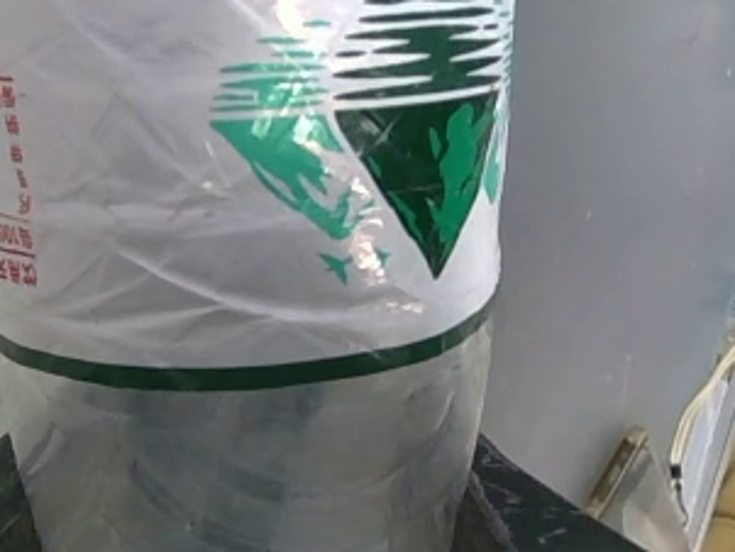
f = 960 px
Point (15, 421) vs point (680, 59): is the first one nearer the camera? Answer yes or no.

Yes

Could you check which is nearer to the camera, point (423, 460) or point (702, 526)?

Point (423, 460)

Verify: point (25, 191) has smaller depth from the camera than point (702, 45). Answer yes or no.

Yes

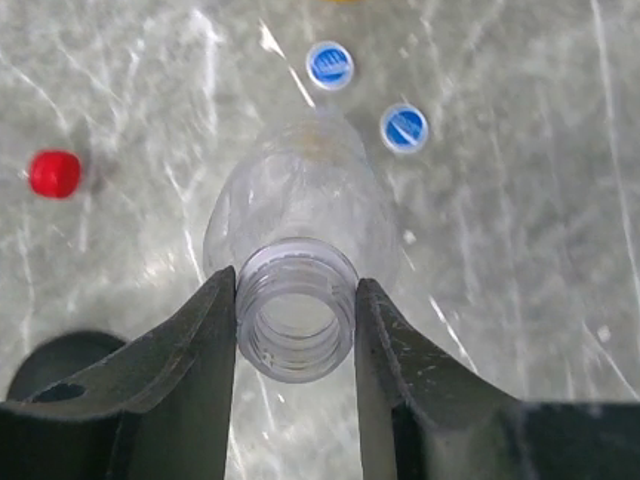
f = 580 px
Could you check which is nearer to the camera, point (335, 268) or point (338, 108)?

Point (335, 268)

